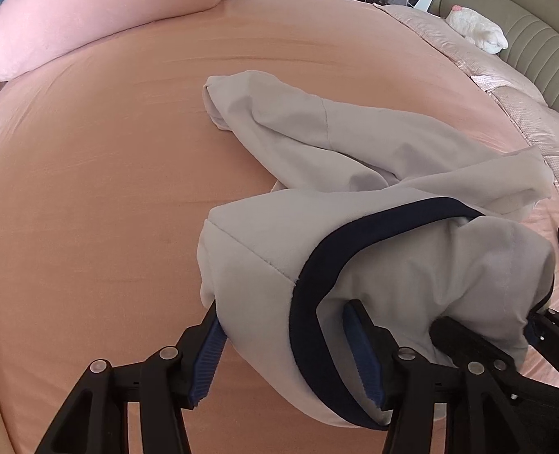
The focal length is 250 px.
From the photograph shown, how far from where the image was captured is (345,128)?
6.92 inches

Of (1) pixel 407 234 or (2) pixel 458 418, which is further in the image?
(1) pixel 407 234

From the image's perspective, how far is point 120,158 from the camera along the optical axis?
7.53 inches

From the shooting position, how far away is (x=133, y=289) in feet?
0.456

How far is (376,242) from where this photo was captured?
0.105 metres

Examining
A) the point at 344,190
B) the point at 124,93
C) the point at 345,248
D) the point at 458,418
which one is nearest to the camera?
the point at 458,418

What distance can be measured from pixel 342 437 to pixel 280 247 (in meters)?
0.119

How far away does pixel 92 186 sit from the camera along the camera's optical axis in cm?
17.5

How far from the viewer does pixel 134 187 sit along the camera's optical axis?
0.177 m

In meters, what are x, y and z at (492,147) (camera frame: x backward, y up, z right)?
(-0.268, 0.127, 0.325)

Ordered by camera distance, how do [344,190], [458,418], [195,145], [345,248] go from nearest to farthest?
[458,418] < [345,248] < [344,190] < [195,145]

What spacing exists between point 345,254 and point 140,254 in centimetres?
13.2

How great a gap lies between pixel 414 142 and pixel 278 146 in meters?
0.105

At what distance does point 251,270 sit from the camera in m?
0.098

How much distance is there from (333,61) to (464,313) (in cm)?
36.2

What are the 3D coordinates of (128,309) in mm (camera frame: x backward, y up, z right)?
(-132, -51, -96)

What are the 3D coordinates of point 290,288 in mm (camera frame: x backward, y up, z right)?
(-91, -23, 4)

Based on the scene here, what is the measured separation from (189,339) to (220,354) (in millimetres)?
20

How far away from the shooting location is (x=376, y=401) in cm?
6.1

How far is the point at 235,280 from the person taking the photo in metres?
0.099

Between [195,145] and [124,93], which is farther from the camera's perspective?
[124,93]

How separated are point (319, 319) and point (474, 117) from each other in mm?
438

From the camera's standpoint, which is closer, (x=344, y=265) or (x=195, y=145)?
(x=344, y=265)
